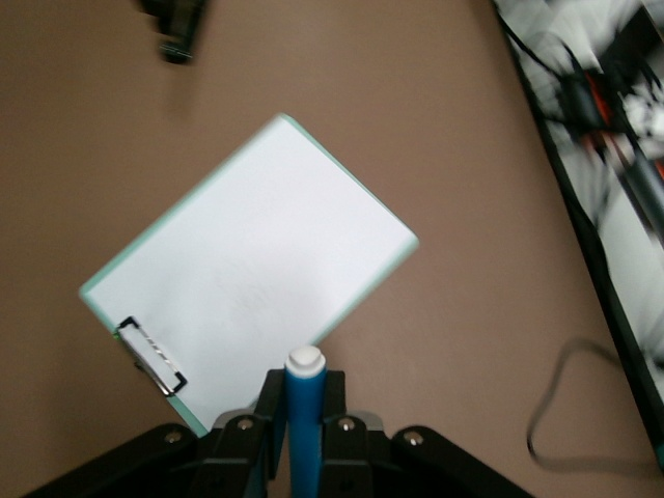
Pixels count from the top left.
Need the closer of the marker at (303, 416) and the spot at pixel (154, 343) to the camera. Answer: marker at (303, 416)
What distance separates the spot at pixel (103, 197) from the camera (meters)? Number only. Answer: 0.461
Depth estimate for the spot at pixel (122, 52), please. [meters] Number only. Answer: 0.506
